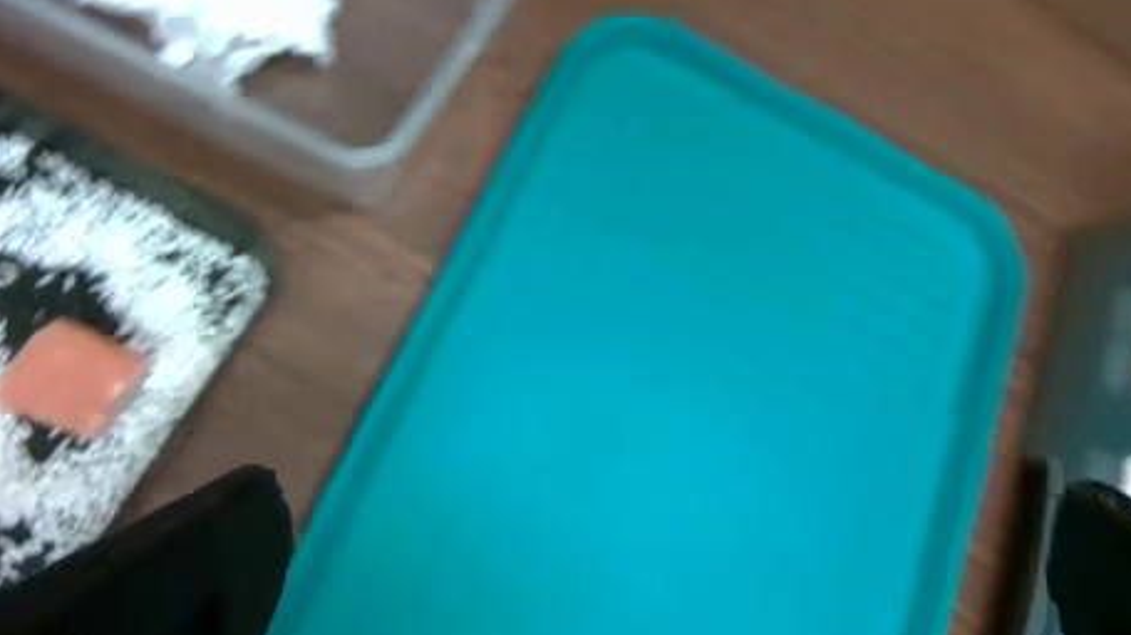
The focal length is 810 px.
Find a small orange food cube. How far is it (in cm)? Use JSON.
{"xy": [70, 378], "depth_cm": 31.1}
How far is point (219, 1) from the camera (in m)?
0.355
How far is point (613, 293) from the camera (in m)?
0.417
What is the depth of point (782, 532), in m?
0.409
